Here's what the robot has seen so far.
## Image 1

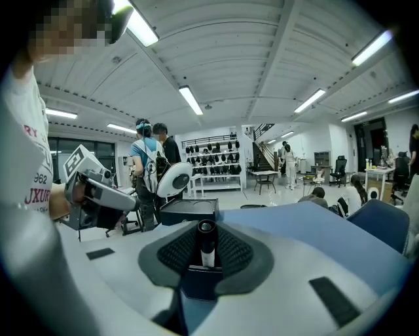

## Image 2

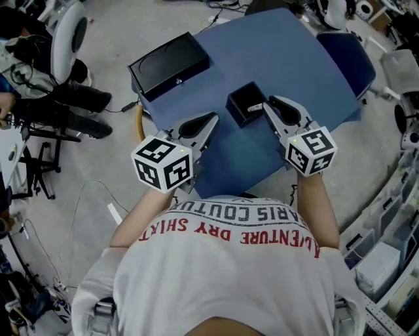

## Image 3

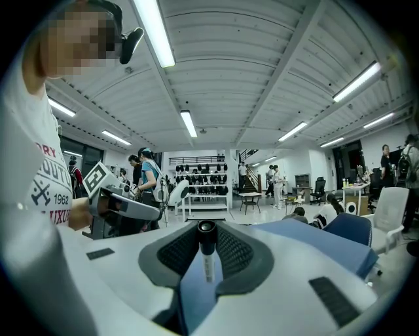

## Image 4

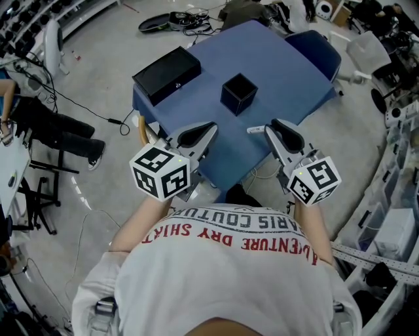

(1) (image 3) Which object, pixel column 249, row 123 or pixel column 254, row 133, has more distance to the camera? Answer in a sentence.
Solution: Seen from the camera, of pixel column 249, row 123 and pixel column 254, row 133 the further one is pixel column 254, row 133.
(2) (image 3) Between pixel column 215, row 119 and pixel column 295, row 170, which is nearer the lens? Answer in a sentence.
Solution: Between pixel column 295, row 170 and pixel column 215, row 119, the one that comes first in depth is pixel column 215, row 119.
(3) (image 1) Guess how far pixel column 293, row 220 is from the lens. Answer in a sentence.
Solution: Pixel column 293, row 220 is at a depth of 0.31m.
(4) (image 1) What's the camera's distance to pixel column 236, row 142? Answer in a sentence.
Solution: From the lens, pixel column 236, row 142 is about 3.20m away.
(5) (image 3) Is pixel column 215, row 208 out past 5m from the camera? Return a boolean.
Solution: false
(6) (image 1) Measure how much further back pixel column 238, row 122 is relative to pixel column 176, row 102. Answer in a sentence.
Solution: From the camera, pixel column 238, row 122 is more distant than pixel column 176, row 102 by 1.31m.
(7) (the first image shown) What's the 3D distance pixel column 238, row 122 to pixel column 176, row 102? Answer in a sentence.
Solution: Measured point to point, pixel column 238, row 122 and pixel column 176, row 102 are 2.47m apart.
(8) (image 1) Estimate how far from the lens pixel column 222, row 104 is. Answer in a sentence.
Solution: Measured from the camera, pixel column 222, row 104 is 2.72m away.
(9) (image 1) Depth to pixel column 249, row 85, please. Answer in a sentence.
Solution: The camera sees pixel column 249, row 85 at a depth of 1.86m.
